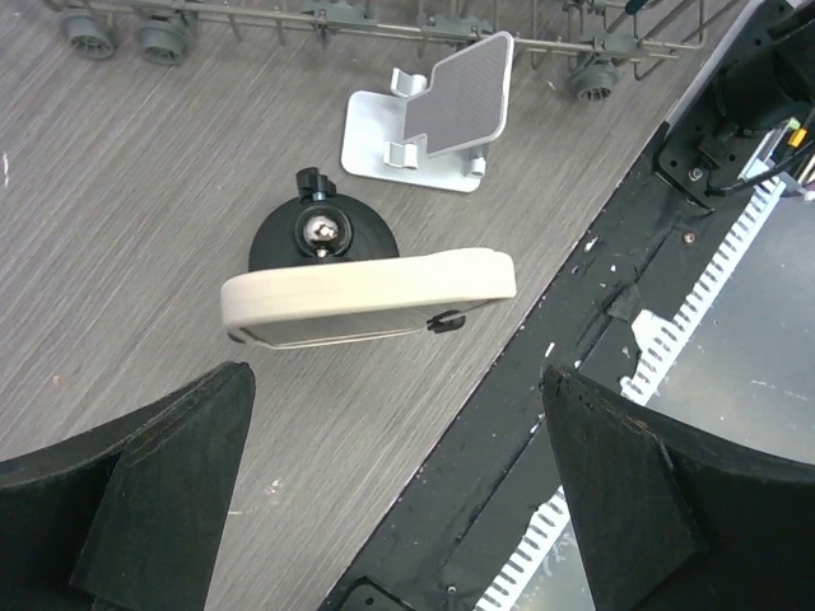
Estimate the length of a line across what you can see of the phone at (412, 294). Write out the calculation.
Physical span ≈ 7.2 cm
Edge pixels: (221, 315), (516, 283)
Span in pixels = √((516 - 221)² + (315 - 283)²) = 297 px
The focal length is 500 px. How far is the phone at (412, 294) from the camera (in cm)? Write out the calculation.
Distance = focal length · physical span / span in pixels = 500 · 7.2 / 297 = 12.1 cm
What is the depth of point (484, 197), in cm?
40.4
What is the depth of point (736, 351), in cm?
43.5
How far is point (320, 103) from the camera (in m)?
0.386
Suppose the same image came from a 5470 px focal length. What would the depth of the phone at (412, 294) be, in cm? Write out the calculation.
Distance = focal length · physical span / span in pixels = 5470 · 7.2 / 297 = 132.6 cm
